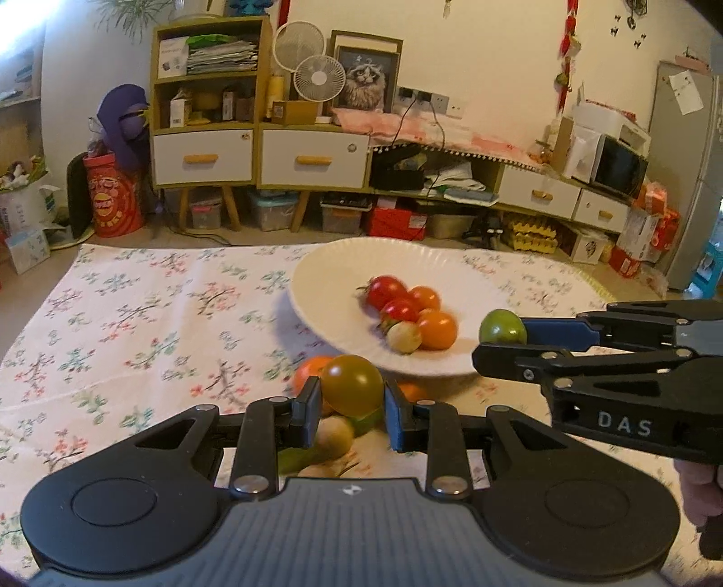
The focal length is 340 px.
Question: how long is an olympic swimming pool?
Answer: an olympic swimming pool is 50 metres long.

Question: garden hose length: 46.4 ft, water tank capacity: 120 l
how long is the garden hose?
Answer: the garden hose is 46.4 ft long.

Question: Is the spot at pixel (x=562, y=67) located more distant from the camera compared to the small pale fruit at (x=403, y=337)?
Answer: yes

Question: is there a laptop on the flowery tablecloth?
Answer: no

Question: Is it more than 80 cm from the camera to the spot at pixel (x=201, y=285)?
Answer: no

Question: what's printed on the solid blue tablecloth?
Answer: it's actually white, with a floral print

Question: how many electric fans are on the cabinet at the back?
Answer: there are two fans.

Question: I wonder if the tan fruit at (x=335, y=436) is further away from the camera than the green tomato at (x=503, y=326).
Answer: yes

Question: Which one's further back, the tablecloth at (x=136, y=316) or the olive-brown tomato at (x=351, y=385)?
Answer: The tablecloth.

